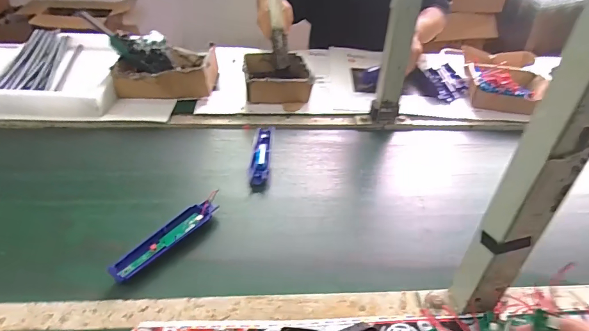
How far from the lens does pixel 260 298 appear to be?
0.484 meters

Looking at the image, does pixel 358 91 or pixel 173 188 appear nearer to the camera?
pixel 173 188

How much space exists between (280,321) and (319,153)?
1.196 feet

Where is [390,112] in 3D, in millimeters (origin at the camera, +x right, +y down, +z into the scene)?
(204, -113, 820)

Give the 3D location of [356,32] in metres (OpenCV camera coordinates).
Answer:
(0.222, -0.475, 1.379)

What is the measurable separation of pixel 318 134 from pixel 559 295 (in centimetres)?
47.8

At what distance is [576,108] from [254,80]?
643mm

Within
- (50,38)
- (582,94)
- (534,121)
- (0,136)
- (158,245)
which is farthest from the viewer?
(50,38)

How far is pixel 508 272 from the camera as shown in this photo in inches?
16.56

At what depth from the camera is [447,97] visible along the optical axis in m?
0.941

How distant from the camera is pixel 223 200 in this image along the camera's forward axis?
25.16 inches

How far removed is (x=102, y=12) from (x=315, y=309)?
8.437 feet

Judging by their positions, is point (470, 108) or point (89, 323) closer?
point (89, 323)

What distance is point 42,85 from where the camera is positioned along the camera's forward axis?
86.1 cm

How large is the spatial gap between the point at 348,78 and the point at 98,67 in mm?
640

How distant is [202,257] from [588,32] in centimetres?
49.4

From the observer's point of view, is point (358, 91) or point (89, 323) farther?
point (358, 91)

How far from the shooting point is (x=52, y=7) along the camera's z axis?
2.311 m

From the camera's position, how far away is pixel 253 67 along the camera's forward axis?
3.322 ft

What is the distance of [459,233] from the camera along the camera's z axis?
1.819ft

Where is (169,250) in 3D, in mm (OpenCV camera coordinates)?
(-172, 117, 535)

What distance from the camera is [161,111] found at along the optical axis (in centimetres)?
83.1

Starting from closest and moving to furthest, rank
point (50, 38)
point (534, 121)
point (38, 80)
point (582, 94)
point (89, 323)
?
1. point (582, 94)
2. point (534, 121)
3. point (89, 323)
4. point (38, 80)
5. point (50, 38)
